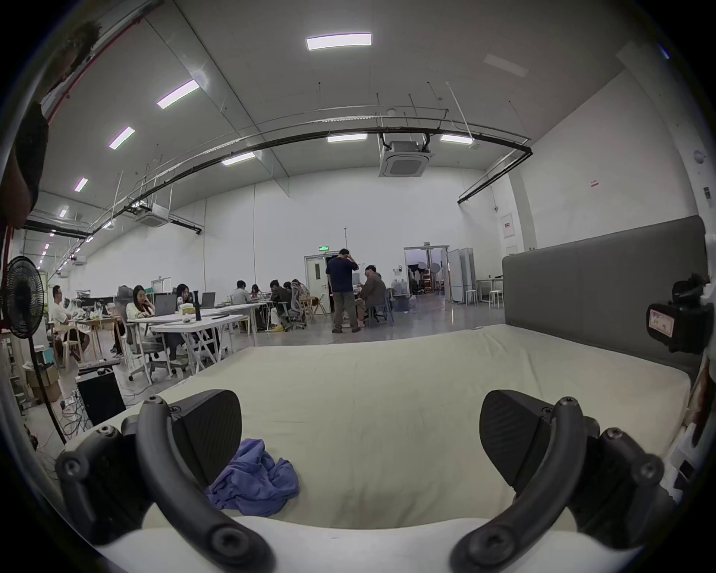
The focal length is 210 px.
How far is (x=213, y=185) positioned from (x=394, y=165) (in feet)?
22.89

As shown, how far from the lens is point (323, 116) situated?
13.745 feet

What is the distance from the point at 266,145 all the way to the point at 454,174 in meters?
7.16

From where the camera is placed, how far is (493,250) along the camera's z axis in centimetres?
725.8

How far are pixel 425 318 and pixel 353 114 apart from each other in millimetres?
5496

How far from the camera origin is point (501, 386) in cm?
57.1

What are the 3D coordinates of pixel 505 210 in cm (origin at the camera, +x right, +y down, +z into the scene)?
(567.2, -297.5, 658.7)

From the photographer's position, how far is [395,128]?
317.7cm

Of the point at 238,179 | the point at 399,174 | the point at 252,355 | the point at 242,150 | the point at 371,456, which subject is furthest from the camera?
the point at 238,179

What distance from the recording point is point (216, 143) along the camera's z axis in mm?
4081

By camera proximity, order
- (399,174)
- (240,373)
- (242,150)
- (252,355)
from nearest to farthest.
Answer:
(240,373) < (252,355) < (242,150) < (399,174)

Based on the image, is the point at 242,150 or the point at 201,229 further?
the point at 201,229

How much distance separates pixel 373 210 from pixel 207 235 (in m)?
6.71

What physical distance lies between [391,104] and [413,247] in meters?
4.71

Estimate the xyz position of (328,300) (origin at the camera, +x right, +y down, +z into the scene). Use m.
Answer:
(-1.022, 0.467, 7.267)

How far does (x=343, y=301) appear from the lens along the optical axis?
13.459 ft

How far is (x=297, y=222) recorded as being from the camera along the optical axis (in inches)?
283.47

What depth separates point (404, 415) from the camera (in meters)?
0.54

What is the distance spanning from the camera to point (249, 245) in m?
7.16

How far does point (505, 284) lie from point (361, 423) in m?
1.42

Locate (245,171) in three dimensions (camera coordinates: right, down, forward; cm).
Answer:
(-401.2, -411.2, 616.1)

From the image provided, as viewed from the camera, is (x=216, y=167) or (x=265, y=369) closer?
(x=265, y=369)
